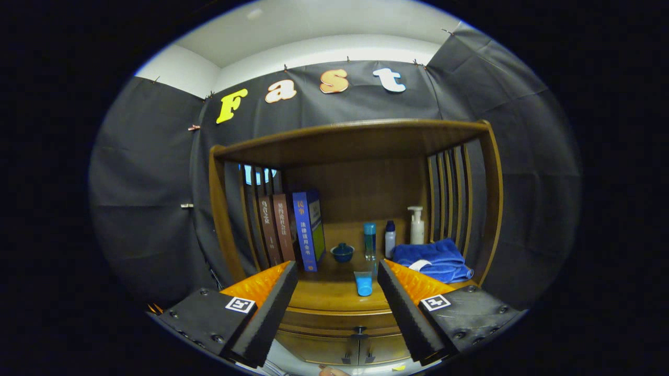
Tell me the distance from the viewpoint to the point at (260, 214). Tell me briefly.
44.8 centimetres, roughly.

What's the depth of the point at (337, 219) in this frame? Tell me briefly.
That's 60.7 centimetres.

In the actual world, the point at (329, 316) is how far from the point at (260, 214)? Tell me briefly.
~35.2 centimetres

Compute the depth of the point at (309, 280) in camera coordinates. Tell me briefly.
Close to 42.1 centimetres.

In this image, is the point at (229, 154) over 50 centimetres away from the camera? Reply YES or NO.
NO

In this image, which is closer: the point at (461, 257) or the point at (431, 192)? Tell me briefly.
It looks like the point at (461, 257) is nearer.

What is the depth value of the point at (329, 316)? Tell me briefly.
About 27.1 centimetres.

